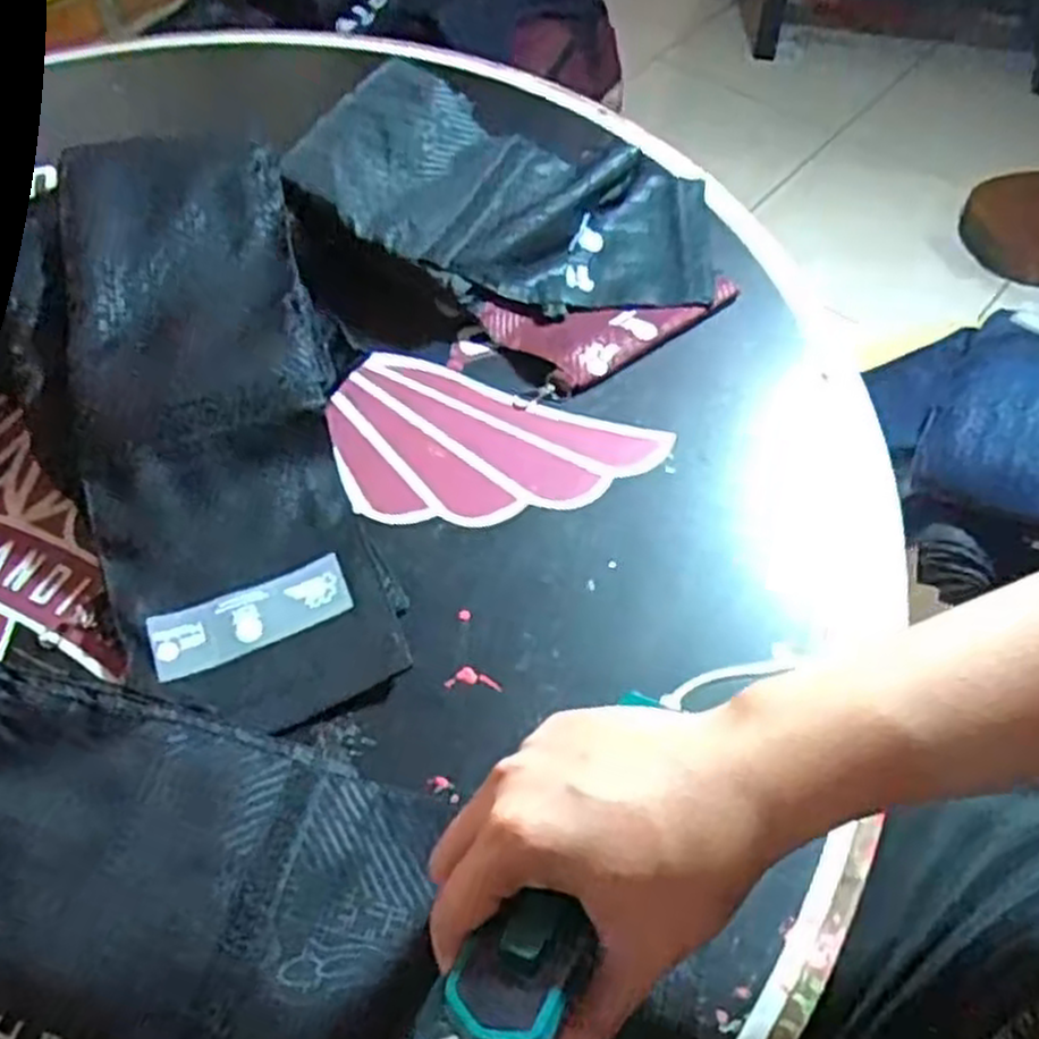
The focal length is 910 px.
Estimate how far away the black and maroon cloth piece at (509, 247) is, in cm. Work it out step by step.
Endpoints: (299, 140), (711, 314)
Real span ~ 30.5 cm
Apparent span = sqrt((711 - 299)**2 + (314 - 140)**2) = 447 px
Depth = focal length * real span / apparent span = 910 * 30.5 / 447 = 62.1 cm
